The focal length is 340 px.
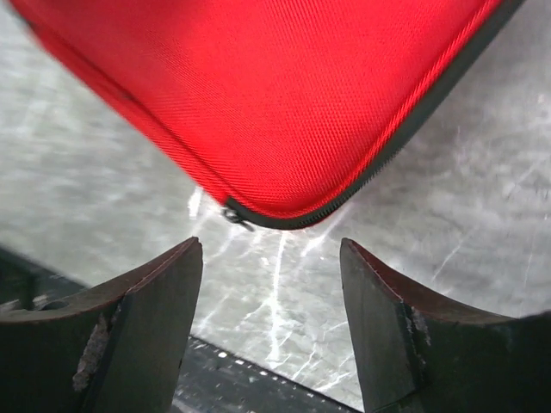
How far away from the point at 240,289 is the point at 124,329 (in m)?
0.206

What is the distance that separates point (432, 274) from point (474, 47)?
0.153 metres

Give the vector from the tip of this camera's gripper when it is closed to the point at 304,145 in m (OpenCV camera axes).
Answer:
(0.015, -0.045, 0.003)

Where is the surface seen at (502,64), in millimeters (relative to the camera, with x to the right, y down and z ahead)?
(137, -88, 209)

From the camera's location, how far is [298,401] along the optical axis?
0.901ft

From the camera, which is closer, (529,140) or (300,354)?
(529,140)

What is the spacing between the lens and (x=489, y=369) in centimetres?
4.6

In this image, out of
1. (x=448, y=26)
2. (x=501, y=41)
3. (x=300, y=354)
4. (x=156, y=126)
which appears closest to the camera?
(x=448, y=26)

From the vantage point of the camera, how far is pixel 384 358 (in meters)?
0.083

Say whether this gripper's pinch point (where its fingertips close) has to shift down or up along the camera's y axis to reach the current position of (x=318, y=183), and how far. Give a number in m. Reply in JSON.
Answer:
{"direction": "up", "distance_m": 0.028}

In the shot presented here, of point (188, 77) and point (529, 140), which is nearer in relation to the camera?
point (188, 77)

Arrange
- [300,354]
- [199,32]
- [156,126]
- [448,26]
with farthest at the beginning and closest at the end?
[300,354] > [156,126] > [199,32] > [448,26]

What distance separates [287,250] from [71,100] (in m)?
0.239

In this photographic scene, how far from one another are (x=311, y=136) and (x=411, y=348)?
0.104m

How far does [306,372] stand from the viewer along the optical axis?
0.888 feet

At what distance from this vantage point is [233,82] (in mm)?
159

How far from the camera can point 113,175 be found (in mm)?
301

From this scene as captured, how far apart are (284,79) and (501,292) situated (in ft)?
0.654

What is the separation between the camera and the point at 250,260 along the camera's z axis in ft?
0.895

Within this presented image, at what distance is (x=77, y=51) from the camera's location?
0.188 meters

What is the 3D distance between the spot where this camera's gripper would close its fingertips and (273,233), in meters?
0.115

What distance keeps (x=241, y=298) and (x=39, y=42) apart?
22.1 cm

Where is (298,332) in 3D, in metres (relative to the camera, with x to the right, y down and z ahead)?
(0.013, 0.102, 0.268)

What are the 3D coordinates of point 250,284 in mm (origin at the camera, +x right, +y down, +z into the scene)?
(-26, 65, 275)

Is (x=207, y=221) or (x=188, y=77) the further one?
(x=207, y=221)

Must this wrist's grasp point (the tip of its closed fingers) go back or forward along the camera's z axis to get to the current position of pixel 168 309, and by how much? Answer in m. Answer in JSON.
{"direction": "back", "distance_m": 0.044}

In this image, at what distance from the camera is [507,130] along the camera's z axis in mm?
212
